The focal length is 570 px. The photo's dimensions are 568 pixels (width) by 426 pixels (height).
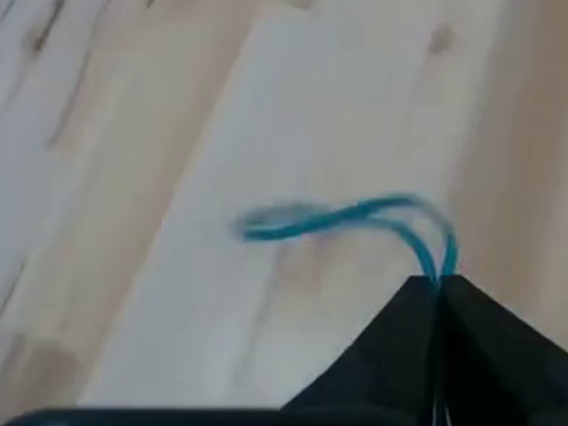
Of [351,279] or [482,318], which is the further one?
[351,279]

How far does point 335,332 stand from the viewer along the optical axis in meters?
0.186

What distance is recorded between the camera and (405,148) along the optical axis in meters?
0.203

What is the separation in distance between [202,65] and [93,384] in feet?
0.398

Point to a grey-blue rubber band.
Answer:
(349,220)

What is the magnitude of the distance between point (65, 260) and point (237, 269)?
0.061 m

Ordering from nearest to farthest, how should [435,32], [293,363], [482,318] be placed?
[482,318]
[293,363]
[435,32]

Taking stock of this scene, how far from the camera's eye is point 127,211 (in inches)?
8.50

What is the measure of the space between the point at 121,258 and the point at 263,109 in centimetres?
7.3

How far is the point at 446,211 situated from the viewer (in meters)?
0.192

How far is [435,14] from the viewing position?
21.9 cm

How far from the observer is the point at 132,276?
20.7cm

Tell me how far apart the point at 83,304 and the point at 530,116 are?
171 millimetres

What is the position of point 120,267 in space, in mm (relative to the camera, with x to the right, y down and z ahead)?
(-55, 19, 209)

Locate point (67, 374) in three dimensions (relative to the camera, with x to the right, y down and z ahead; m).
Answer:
(-0.069, 0.052, 0.200)

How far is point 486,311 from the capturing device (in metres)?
0.085

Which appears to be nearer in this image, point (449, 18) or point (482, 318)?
point (482, 318)

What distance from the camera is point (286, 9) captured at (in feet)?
0.764
